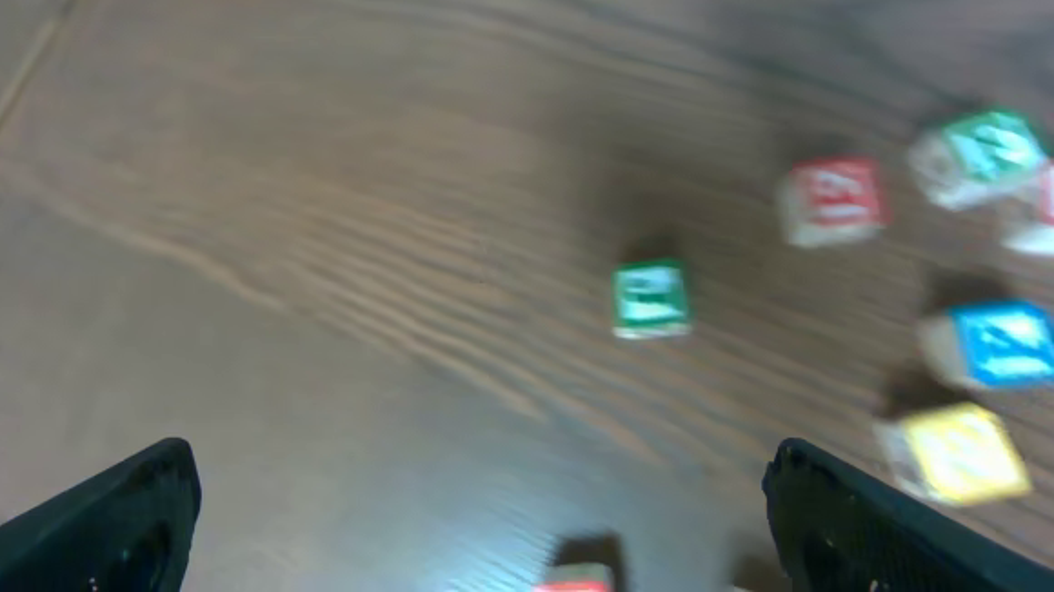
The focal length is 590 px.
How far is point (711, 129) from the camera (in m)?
0.310
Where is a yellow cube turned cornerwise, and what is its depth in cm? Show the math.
Location: (958, 467)
Endpoints: (943, 409), (963, 503)
Span in the image = sqrt((963 - 943)^2 + (503 - 409)^2) = 96 px
Physical span: about 3.5 cm
Distance from the camera = focal length * physical span / span in the image = 590 * 3.5 / 96 = 21.5 cm
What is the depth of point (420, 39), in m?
0.368
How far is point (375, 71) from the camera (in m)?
0.370
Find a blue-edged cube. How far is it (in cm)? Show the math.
Location: (987, 345)
Endpoints: (982, 303), (992, 388)
Span in the image = sqrt((992 - 982)^2 + (388 - 303)^2) = 86 px
Physical span: about 3.3 cm
Distance from the camera = focal length * physical span / span in the image = 590 * 3.3 / 86 = 22.6 cm
